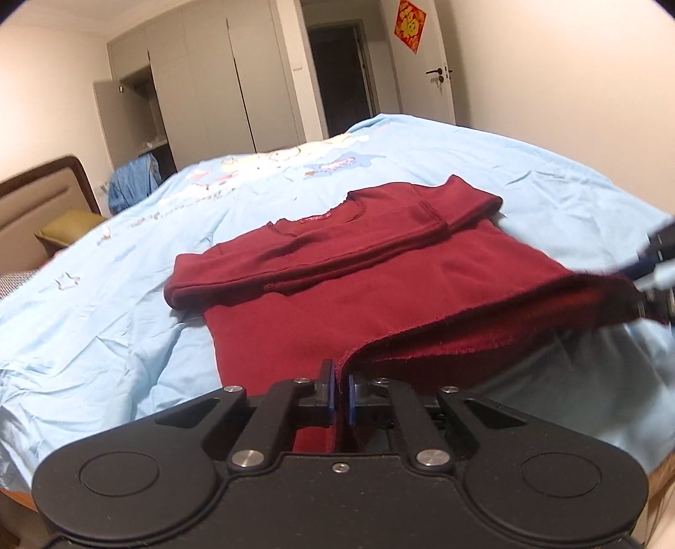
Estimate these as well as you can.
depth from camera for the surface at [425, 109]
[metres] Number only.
2.33
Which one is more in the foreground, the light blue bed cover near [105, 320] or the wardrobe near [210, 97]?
light blue bed cover
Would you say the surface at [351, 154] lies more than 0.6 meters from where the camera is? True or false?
True
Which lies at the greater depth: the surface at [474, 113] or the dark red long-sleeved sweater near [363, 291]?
surface at [474, 113]
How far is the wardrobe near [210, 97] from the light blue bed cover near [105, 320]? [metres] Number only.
2.82
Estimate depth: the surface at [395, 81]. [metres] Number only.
2.58
